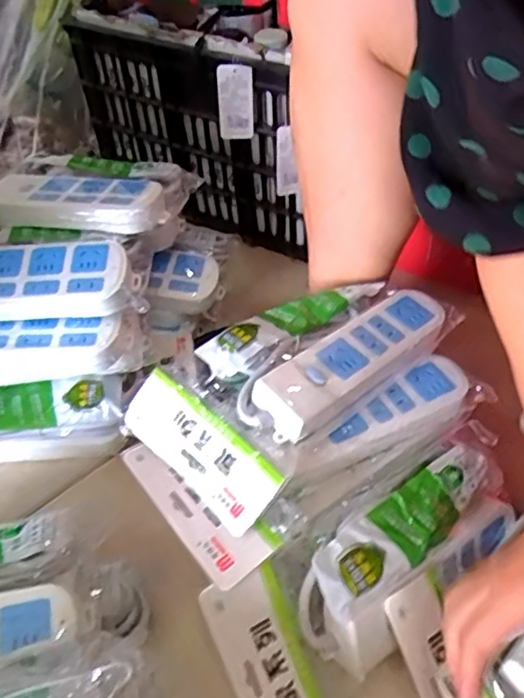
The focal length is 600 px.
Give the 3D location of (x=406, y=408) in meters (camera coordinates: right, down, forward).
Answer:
(0.120, 0.048, 0.505)

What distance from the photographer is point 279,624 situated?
0.436 meters

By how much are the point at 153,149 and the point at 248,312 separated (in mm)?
279

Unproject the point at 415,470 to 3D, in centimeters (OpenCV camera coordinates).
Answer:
(13.0, 10.2, 52.3)

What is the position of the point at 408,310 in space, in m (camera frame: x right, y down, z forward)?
(0.133, -0.036, 0.544)

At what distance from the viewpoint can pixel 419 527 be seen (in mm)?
466

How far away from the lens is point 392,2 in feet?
1.311

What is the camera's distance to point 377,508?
0.470 metres

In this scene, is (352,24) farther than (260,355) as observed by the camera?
No

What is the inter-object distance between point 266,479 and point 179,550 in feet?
0.638

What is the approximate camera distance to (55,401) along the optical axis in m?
0.595

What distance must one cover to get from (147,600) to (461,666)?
254mm

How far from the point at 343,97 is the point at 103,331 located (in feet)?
0.990

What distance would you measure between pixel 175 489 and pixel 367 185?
0.935 feet

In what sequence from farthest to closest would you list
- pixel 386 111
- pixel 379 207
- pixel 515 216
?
pixel 379 207 → pixel 386 111 → pixel 515 216

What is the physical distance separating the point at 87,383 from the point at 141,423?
12.8 centimetres

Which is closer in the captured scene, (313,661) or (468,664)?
(468,664)

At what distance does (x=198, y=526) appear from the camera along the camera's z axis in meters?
0.443

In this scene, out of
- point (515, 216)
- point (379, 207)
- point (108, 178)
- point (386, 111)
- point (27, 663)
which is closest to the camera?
point (515, 216)

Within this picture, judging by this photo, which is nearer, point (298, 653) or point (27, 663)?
point (27, 663)

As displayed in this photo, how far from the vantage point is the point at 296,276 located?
0.824m

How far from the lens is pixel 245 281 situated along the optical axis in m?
0.840

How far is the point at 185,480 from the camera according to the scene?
477mm
